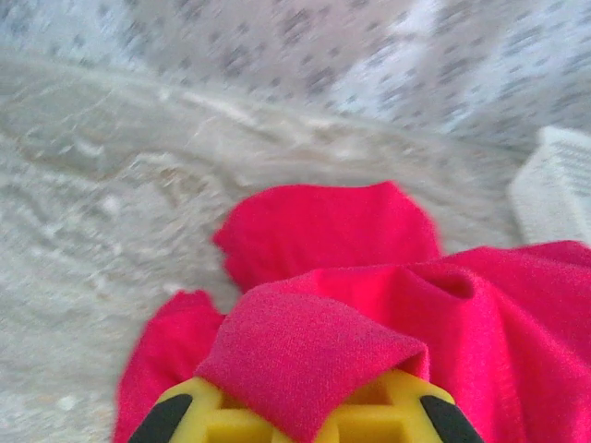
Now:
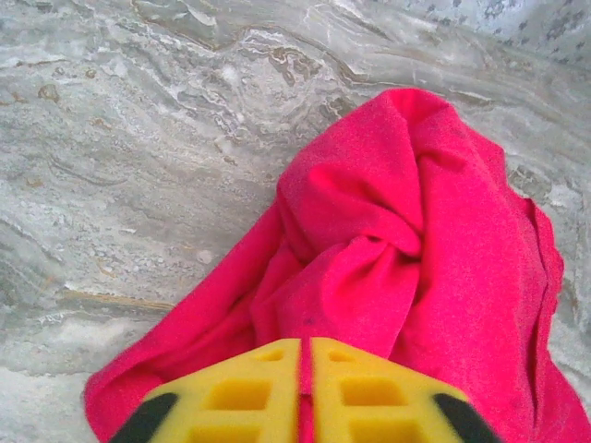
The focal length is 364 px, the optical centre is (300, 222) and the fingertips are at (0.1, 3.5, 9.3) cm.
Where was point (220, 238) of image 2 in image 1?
[84, 381]
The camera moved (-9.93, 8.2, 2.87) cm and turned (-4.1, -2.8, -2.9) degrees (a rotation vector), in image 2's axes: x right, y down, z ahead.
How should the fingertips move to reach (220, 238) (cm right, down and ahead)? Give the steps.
Match in image 1: (84, 381)
Lens distortion: small
Without the rotation = (84, 381) rotated by (4.1, 2.8, 2.9) degrees = (106, 337)
Disparity in x = 106 - 220 = -114 px
Pixels from centre = 106 - 300 = -194 px
Depth = (focal length * move right - pixels from centre * move ahead) / disparity = (364 * (-9.93) - (-194) * 2.87) / (-114) = (-3614.52 - (-556.78)) / (-114) = -3057.74 / (-114) = 26.8 cm
Right of the camera = (x - centre x) * depth / focal length = (220 - 300) * 26.8 / 364 = -5.9 cm
Down from the camera = (y - centre y) * depth / focal length = (238 - 222) * 26.8 / 364 = 1.2 cm
From the fingertips = (right, down, depth) - fingertips = (-5.9, 1.2, 26.8) - (0.1, 3.5, 9.3) = (-6.0, -2.3, 17.5) cm
Between the fingers? no
